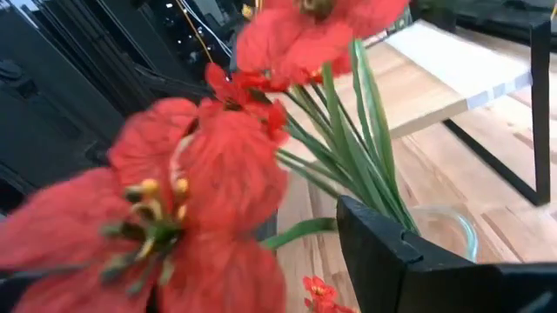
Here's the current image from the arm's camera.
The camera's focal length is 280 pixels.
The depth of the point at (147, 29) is 112.6in.
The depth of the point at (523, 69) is 7.7in.
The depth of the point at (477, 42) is 21.0in.
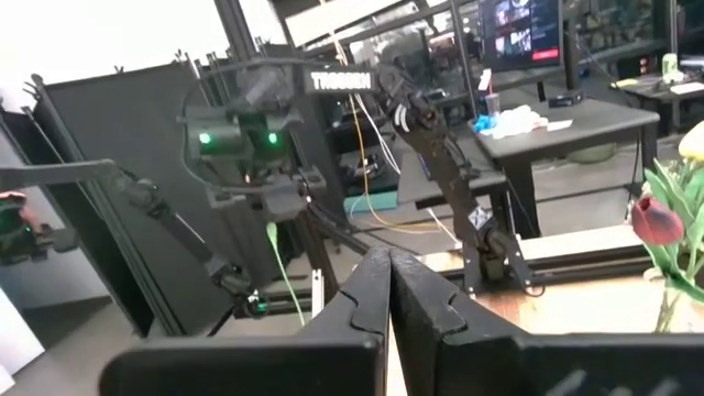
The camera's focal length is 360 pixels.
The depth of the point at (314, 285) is 30.9in.
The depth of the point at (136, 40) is 94.6in.
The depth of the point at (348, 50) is 136.1in.
